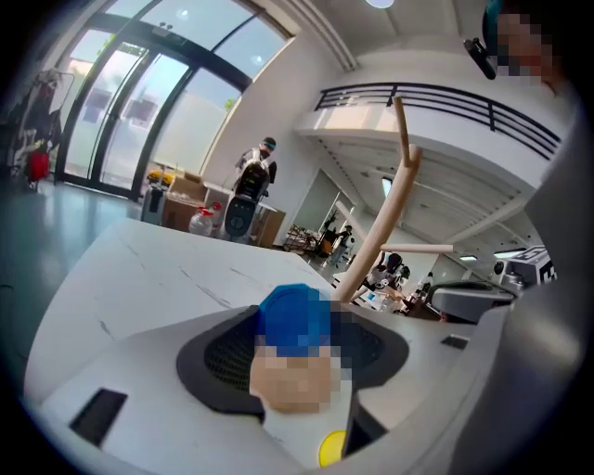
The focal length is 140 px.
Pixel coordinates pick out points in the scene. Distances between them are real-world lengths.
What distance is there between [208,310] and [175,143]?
272.1cm

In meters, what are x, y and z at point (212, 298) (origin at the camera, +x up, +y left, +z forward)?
(-0.120, 0.152, 0.226)

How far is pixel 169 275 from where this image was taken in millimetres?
212

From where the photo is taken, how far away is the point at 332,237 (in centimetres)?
475.7

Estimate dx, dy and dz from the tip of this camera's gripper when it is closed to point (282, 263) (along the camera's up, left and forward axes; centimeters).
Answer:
(-5.7, 5.2, 42.0)

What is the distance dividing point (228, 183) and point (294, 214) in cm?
192.3

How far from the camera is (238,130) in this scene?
193.5 centimetres

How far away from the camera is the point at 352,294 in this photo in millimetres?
145

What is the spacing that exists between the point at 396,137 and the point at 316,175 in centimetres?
247.7

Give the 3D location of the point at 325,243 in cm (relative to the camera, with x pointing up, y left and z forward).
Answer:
(-29.9, -100.9, 443.6)

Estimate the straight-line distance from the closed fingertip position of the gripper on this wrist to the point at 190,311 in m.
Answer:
0.199

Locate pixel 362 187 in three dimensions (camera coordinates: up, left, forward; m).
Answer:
(1.575, -2.319, 4.348)

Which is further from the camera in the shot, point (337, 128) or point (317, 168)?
point (317, 168)

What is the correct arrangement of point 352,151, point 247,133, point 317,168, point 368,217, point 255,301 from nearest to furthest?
point 255,301, point 247,133, point 352,151, point 317,168, point 368,217

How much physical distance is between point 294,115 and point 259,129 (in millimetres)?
844

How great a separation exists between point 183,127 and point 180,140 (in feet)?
0.712

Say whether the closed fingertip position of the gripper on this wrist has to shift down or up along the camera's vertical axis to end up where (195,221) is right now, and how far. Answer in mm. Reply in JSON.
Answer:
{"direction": "up", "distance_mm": 193}

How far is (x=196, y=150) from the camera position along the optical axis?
1.849m

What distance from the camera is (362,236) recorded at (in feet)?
0.489

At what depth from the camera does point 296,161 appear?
2.930 m

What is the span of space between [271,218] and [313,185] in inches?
62.07

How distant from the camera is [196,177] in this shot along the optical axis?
167.3cm

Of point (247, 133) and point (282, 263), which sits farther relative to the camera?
point (247, 133)

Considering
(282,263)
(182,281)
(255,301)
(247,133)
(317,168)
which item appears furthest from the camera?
(317,168)

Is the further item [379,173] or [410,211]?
[410,211]

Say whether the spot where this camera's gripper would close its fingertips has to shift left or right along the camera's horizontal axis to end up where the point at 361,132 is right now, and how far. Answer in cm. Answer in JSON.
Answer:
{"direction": "right", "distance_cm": 94.7}

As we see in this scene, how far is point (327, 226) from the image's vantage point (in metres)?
4.613
